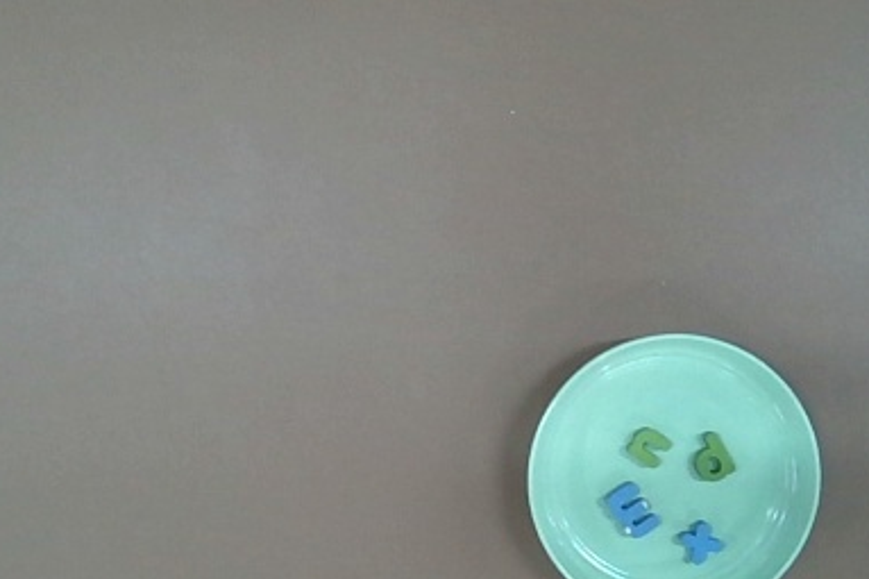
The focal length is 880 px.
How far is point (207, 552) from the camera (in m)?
0.632
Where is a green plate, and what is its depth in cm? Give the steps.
Position in the image: (745, 407)
Endpoints: (527, 477), (822, 477)
Apparent size = 822 - 527 = 295 px
Real size ≈ 20.1 cm
Distance from the camera = focal length · real size / apparent size = 880 · 20.1 / 295 = 60.0 cm
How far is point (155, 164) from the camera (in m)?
0.621
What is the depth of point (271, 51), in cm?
61.6
